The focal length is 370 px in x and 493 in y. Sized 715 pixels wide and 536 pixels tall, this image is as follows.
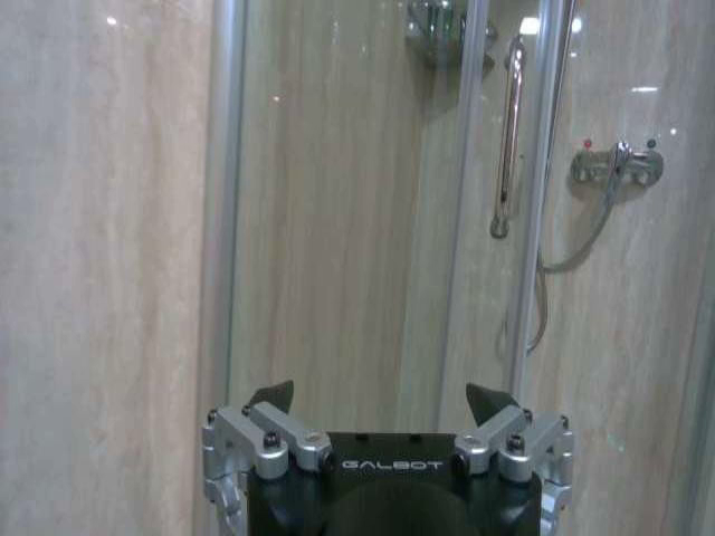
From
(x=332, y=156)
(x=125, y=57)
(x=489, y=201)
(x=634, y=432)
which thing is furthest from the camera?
(x=634, y=432)

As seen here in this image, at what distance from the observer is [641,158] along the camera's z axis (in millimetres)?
928

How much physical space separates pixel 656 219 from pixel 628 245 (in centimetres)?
7.6

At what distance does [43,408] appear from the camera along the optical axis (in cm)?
42.8

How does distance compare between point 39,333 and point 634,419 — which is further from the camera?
point 634,419

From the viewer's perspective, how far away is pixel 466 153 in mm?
404

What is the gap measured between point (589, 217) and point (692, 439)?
18.83 inches

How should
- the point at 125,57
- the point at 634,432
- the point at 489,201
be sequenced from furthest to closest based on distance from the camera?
the point at 634,432, the point at 125,57, the point at 489,201

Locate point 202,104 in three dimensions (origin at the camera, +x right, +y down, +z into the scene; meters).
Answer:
(-0.242, -0.195, 0.561)

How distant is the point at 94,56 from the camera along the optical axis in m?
0.438

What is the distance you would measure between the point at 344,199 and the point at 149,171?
451 mm

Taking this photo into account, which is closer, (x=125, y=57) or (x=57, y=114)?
(x=57, y=114)

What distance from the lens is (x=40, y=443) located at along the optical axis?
1.410 ft

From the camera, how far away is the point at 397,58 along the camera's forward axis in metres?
0.998

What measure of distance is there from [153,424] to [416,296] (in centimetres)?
84.5

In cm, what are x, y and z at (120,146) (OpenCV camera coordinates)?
(-30.9, -12.2, 47.1)

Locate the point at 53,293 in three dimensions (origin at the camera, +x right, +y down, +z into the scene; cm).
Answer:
(-35.7, 1.7, 42.5)

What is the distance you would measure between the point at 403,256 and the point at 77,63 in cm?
89.7

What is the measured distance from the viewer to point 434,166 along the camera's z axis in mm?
1197

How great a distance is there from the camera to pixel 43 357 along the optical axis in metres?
0.423

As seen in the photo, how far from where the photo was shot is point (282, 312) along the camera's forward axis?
740 millimetres

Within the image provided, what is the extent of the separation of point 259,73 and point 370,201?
16.28 inches

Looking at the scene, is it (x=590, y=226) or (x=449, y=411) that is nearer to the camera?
(x=449, y=411)
